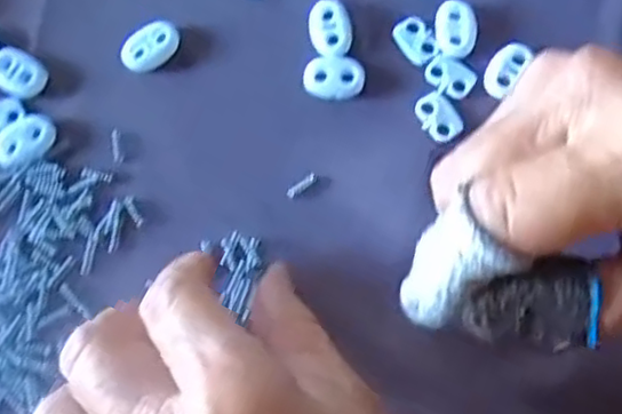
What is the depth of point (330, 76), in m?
0.275
